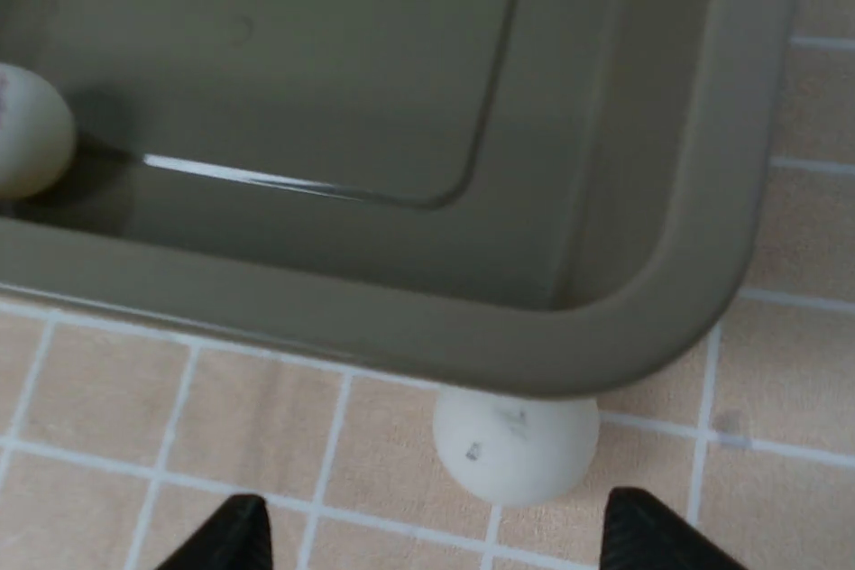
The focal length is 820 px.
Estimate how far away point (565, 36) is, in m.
0.24
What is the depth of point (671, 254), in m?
0.13
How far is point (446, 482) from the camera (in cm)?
21.4
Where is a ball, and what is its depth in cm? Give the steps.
Position in the image: (0, 118)
Endpoints: (1, 63), (1, 198)
Apparent size = 198 - 63 = 135 px
Actual size ≈ 3.7 cm
Depth = focal length × actual size / apparent size = 820 × 3.7 / 135 = 22.5 cm
